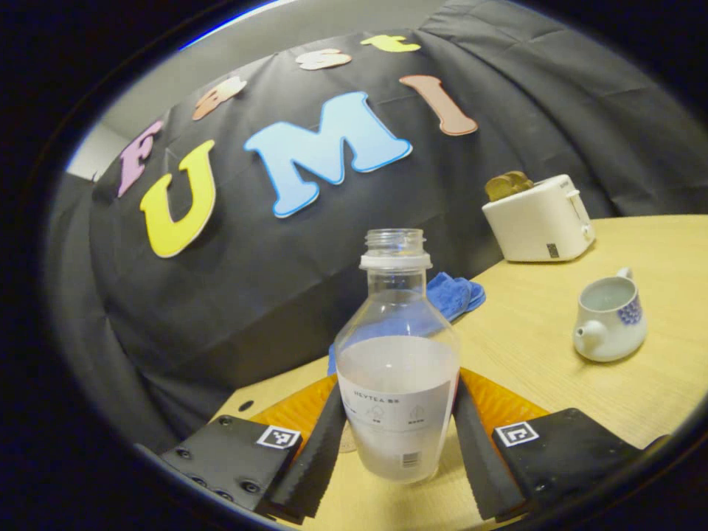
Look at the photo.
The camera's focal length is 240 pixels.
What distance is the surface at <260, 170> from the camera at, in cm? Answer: 53.8cm
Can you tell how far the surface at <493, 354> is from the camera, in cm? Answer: 24.9cm
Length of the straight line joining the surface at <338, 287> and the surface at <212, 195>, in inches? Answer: 18.0in
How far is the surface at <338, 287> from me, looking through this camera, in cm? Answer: 55.2cm
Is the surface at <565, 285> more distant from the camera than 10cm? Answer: yes
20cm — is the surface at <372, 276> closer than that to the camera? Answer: yes
